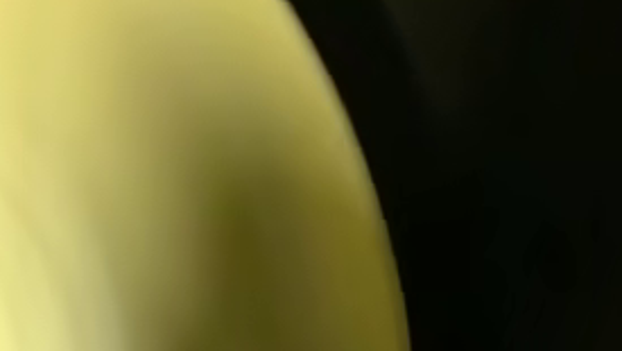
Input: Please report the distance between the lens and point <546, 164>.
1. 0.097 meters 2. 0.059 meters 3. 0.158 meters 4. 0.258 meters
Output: 1
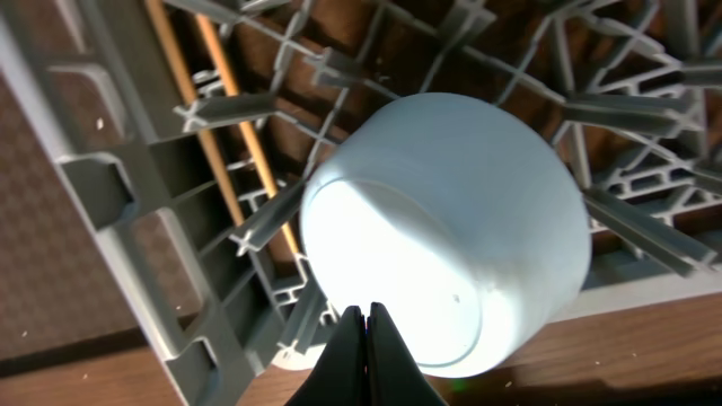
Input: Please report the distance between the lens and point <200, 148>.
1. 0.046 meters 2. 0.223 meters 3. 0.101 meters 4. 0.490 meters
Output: 2
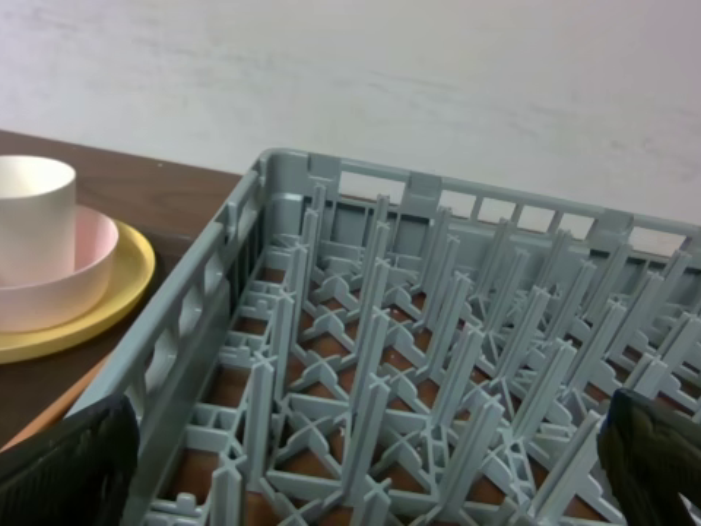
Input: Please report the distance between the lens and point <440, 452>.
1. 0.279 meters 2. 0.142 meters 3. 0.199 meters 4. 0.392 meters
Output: 1
